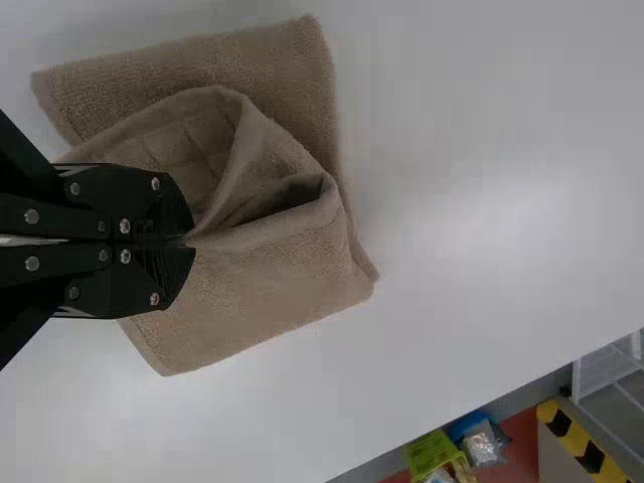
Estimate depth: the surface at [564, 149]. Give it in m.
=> Around 0.369 m.
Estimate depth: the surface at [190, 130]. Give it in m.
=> Around 0.266 m.
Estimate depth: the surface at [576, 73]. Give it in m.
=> Around 0.339 m.
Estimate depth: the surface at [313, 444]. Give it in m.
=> Around 0.443 m.
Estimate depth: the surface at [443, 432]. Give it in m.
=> Around 1.839 m.
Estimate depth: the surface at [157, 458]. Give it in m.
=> Around 0.388 m.
